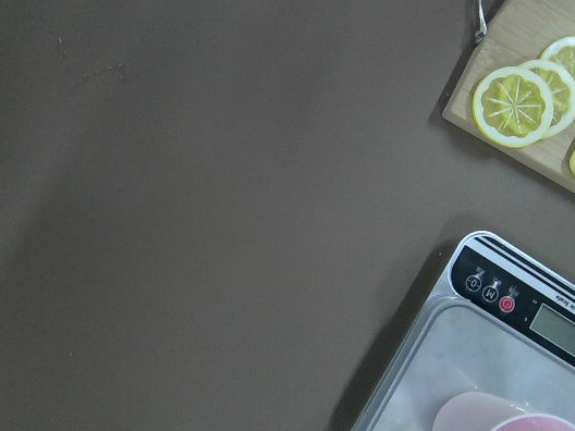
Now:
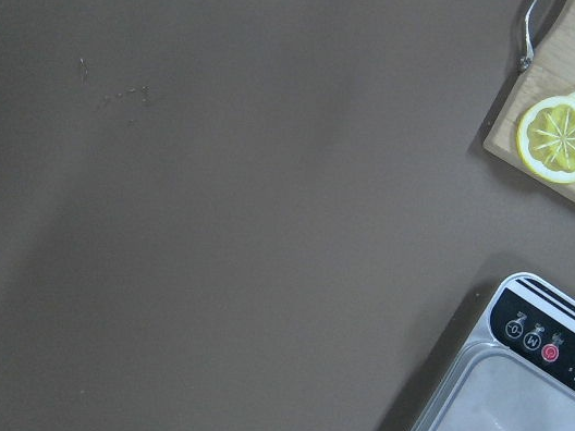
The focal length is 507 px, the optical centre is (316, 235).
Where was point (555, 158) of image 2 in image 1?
[508, 124]
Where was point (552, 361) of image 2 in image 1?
[509, 312]
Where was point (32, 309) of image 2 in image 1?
[19, 278]
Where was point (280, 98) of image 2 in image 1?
[250, 73]
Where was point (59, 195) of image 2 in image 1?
[41, 169]
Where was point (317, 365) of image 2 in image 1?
[292, 323]
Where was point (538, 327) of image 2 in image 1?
[495, 280]
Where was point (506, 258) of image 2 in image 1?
[466, 219]
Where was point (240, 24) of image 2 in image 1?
[210, 4]
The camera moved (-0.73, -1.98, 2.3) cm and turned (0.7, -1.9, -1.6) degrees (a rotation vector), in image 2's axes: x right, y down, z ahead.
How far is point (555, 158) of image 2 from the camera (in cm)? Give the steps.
In image 1: (508, 124)
Lens distortion: small
Corrected for the turn = (508, 124) rotated by (-0.7, 1.9, 1.6) degrees = (530, 135)
Disparity in x = 530 - 555 = -25 px
Pixels from centre = 530 - 316 = 214 px
Depth = (focal length · move right - pixels from centre · move ahead) / disparity = (507 · (-0.73) - 214 · 2.3) / (-25) = (-370.11 - 492.2) / (-25) = -862.31 / (-25) = 34.5 cm
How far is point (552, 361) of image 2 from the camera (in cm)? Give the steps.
In image 1: (509, 312)
Lens distortion: small
Corrected for the turn = (509, 312) rotated by (-0.7, 1.9, 1.6) degrees = (527, 325)
Disparity in y = 325 - 361 = -36 px
Pixels from centre = 325 - 235 = 90 px
Depth = (focal length · move down - pixels from centre · move ahead) / disparity = (507 · (-1.98) - 90 · 2.3) / (-36) = (-1003.86 - 207) / (-36) = -1210.86 / (-36) = 33.6 cm
